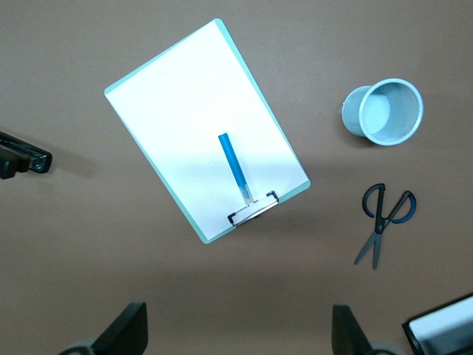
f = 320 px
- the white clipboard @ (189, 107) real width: 22.2 cm
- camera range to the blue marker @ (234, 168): 53.3 cm
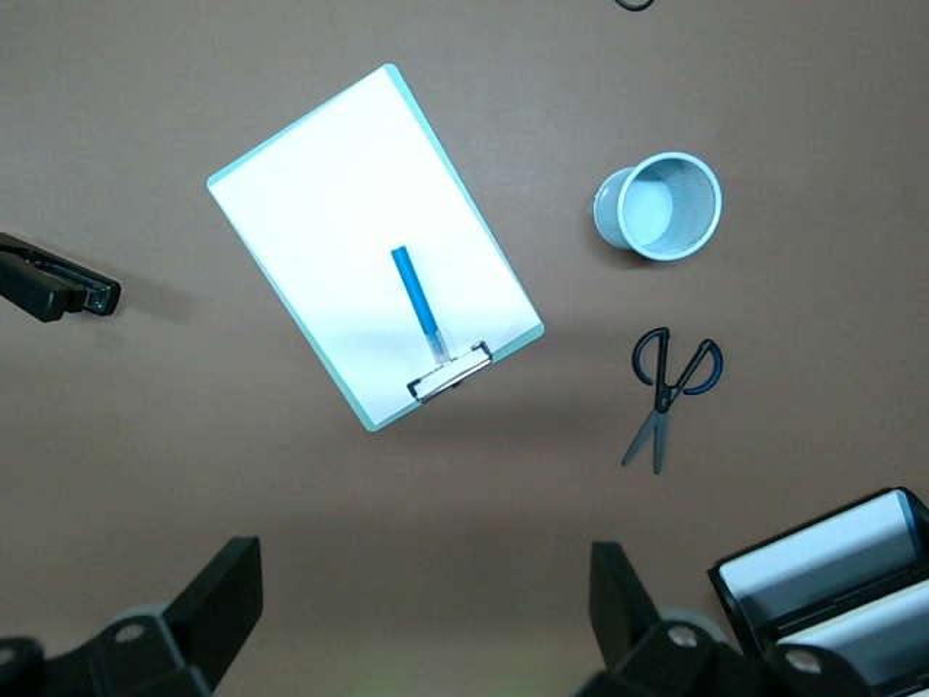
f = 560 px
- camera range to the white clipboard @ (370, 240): 57.3 cm
